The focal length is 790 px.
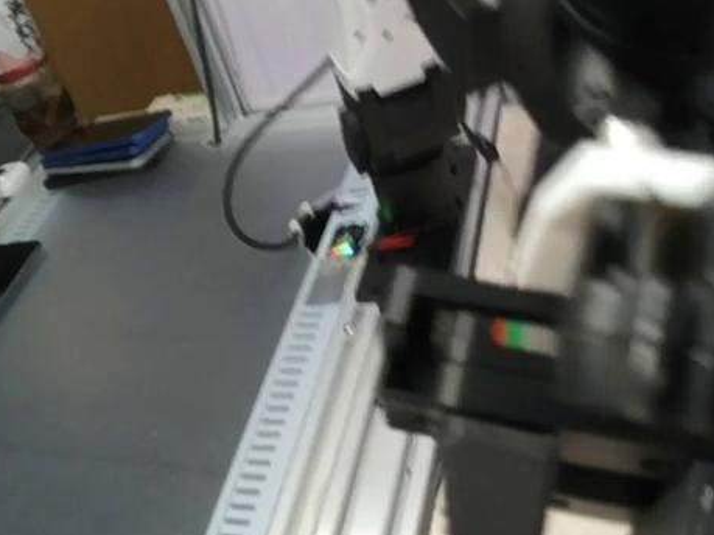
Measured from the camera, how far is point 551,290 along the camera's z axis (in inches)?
5.94

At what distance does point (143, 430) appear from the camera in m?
0.546

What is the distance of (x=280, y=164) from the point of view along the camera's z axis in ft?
2.532

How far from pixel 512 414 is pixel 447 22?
0.133 m

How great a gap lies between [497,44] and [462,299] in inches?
3.96

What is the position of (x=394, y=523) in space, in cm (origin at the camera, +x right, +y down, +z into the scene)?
(2.1, 14.6, 44.1)

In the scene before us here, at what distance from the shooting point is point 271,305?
612 millimetres

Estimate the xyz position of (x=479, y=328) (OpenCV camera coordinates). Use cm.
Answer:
(2.3, 1.2, 14.9)

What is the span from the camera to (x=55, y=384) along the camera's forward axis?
606 millimetres

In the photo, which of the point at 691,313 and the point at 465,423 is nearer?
the point at 691,313

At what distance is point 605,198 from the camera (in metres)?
0.088

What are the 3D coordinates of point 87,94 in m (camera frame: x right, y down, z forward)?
(-0.575, -0.367, 1.631)

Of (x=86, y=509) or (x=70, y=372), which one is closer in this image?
(x=86, y=509)

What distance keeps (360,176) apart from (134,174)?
265 millimetres

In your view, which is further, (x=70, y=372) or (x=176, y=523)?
(x=70, y=372)

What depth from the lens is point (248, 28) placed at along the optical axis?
2.649ft

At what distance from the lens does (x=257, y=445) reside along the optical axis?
1.672 feet

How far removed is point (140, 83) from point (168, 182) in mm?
873

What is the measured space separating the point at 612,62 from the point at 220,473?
0.405m

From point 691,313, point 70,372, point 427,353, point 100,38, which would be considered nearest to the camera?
point 691,313

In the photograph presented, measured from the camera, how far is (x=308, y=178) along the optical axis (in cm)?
74.0

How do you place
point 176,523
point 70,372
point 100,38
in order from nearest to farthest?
point 176,523 → point 70,372 → point 100,38

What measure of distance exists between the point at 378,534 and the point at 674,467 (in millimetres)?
322
